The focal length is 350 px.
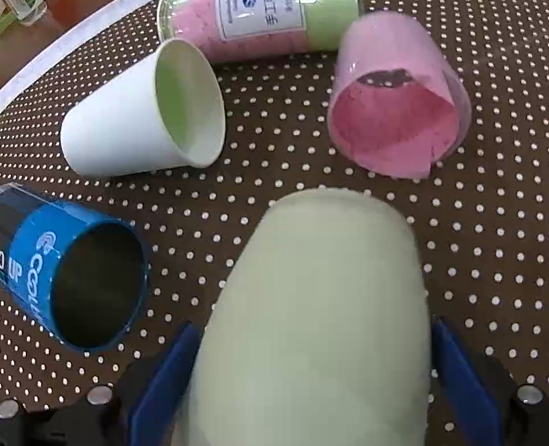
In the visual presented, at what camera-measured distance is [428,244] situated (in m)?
0.16

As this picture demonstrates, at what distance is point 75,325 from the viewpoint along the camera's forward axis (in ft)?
0.47

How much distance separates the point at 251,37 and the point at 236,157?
3.10 inches

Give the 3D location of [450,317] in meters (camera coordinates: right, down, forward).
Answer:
(0.078, 0.043, 0.140)

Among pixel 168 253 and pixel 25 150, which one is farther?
pixel 25 150

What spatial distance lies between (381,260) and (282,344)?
3.6cm

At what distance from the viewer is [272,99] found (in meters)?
0.22

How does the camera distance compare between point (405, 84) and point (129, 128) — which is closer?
point (129, 128)

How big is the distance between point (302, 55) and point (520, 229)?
0.18 meters

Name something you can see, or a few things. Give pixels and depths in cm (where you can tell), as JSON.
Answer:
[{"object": "white paper cup", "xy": [144, 122], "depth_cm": 15.7}, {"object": "dotted tablecloth", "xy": [539, 202], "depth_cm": 14.9}, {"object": "blue can", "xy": [63, 271]}, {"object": "pink cup", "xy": [396, 99], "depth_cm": 19.0}, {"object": "pale green cup", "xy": [316, 363], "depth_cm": 8.0}]

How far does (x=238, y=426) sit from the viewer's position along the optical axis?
2.98 inches

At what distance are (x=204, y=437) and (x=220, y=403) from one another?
1.1 cm

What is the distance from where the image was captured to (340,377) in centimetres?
7.8

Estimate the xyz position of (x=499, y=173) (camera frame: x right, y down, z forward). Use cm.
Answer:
(12.2, -2.8, 16.4)

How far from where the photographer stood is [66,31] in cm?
39.5

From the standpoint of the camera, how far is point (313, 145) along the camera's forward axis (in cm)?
19.6

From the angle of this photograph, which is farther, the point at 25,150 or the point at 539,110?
the point at 25,150

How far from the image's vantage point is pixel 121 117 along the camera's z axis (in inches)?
6.34
